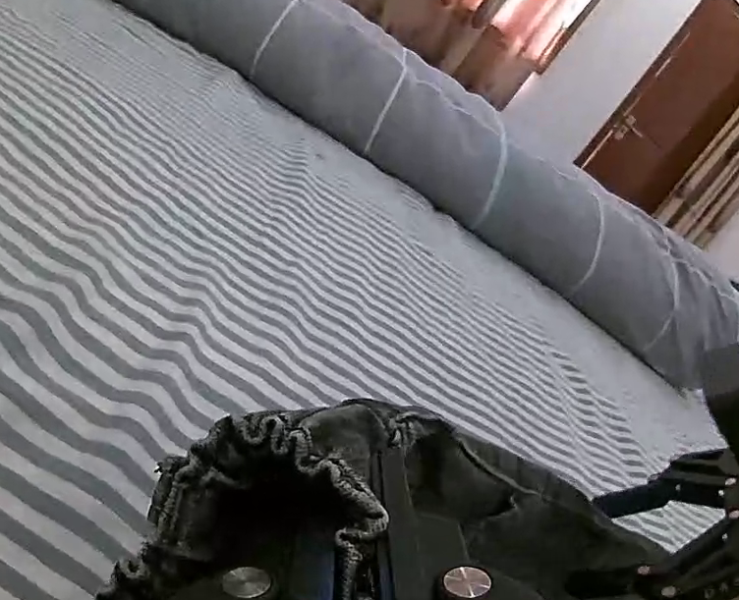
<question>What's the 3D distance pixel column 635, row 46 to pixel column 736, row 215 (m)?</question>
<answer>1.19 meters</answer>
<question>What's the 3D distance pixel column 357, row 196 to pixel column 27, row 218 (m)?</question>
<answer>0.41 meters</answer>
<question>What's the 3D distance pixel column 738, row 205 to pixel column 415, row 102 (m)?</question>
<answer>3.25 meters</answer>
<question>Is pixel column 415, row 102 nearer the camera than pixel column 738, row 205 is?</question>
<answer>Yes</answer>
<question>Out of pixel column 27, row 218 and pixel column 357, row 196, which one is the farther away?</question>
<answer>Pixel column 357, row 196</answer>
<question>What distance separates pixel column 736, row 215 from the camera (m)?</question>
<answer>3.19 meters</answer>
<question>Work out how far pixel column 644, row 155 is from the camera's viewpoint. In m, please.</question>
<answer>3.29 meters</answer>
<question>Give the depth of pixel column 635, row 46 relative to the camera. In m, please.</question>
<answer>2.98 meters</answer>
